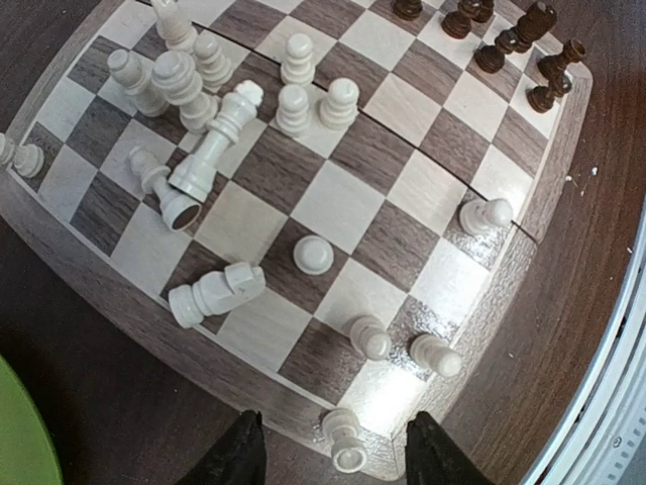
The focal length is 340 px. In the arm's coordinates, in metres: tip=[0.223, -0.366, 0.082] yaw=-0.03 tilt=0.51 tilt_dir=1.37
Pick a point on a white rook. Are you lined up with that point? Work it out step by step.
White rook: pixel (128, 73)
Spot straight below the gripper: (325, 383)
Gap right in the picture ≈ -0.079 m
Gap up in the picture ≈ 0.121 m
Picture right, in the arm's axes = (cos(yaw), sin(yaw)) = (cos(-0.03), sin(-0.03)) = (1.000, -0.030)
Picture up, in the arm's axes = (-sin(yaw), cos(yaw)) = (0.030, 1.000)
Move = gap right · picture right + gap up · picture up = -0.079 · (1.000, -0.030) + 0.121 · (0.030, 1.000) = (-0.075, 0.123) m
Target = tip + move = (0.223, -0.366) + (-0.075, 0.123) = (0.148, -0.243) m
Distance to move = √((-0.075)² + 0.123²) = 0.144 m
Lined up (within 0.02 m)? 0.144 ≥ 0.02, so no
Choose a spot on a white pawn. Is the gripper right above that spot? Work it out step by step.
White pawn: pixel (337, 111)
Spot straight below the gripper: (325, 383)
Gap right in the picture ≈ 0.004 m
Gap up in the picture ≈ 0.114 m
Picture right, in the arm's axes = (cos(yaw), sin(yaw)) = (cos(-0.03), sin(-0.03)) = (1.000, -0.030)
Picture up, in the arm's axes = (-sin(yaw), cos(yaw)) = (0.030, 1.000)
Move = gap right · picture right + gap up · picture up = 0.004 · (1.000, -0.030) + 0.114 · (0.030, 1.000) = (0.007, 0.114) m
Target = tip + move = (0.223, -0.366) + (0.007, 0.114) = (0.230, -0.252) m
Distance to move = √(0.007² + 0.114²) = 0.114 m
Lined up (within 0.02 m)? 0.114 ≥ 0.02, so no
